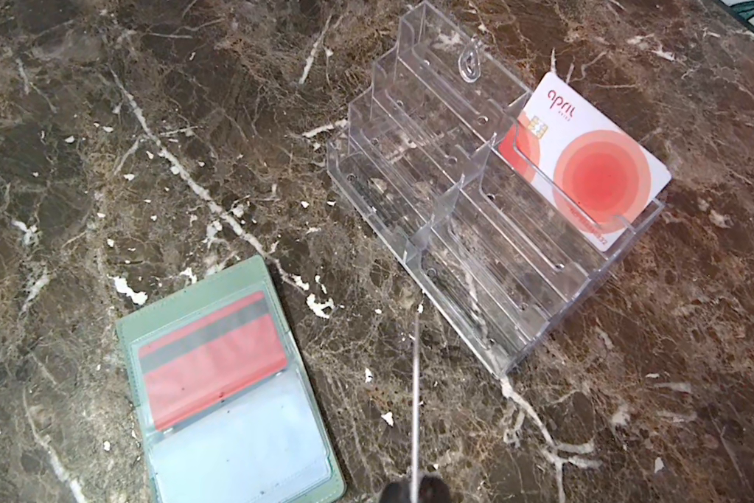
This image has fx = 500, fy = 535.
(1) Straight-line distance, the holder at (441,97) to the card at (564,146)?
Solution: 92 millimeters or so.
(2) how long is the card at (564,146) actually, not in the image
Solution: About 87 millimeters.
